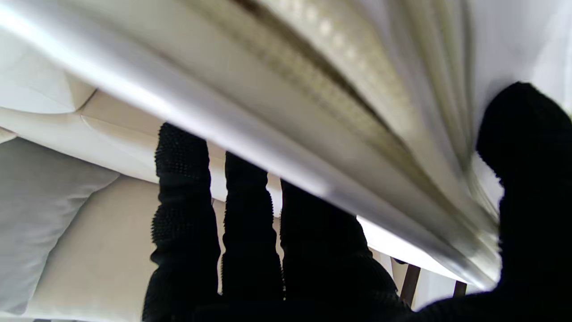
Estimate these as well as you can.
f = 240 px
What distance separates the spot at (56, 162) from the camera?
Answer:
Roughly 365 mm.
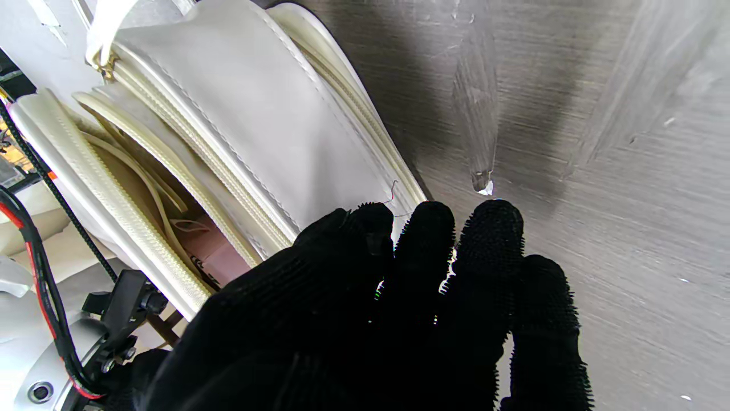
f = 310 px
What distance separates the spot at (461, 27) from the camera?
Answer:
Roughly 107 mm.
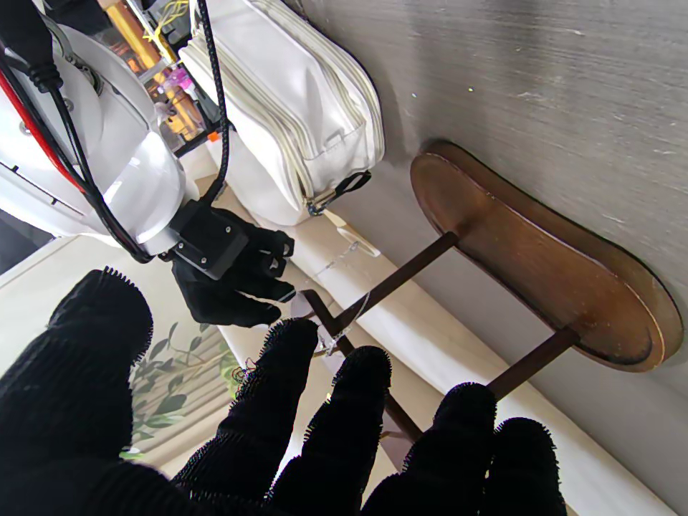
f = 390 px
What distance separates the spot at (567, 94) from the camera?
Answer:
Roughly 209 mm.
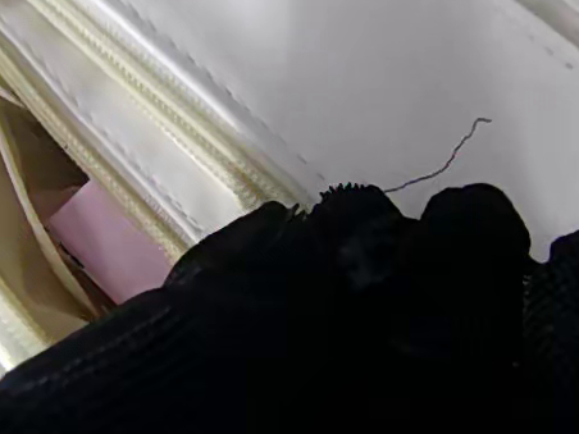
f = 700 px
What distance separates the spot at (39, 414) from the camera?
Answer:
Roughly 64 mm.
